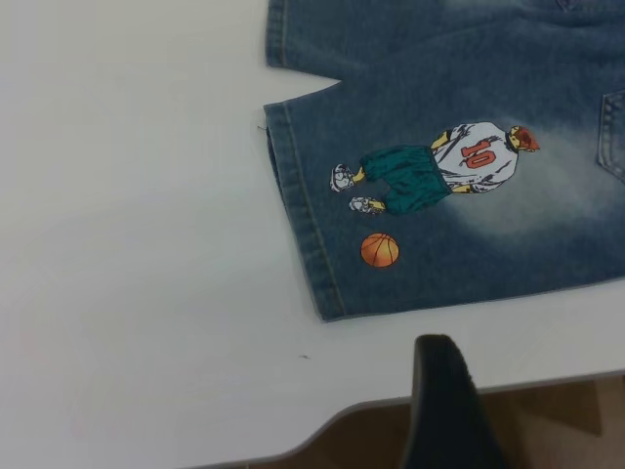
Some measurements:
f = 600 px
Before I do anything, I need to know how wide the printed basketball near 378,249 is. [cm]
2.6 centimetres
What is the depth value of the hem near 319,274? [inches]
16.7 inches
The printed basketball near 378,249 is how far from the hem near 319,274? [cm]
4.5 centimetres
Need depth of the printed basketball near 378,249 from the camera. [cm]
42.7 centimetres
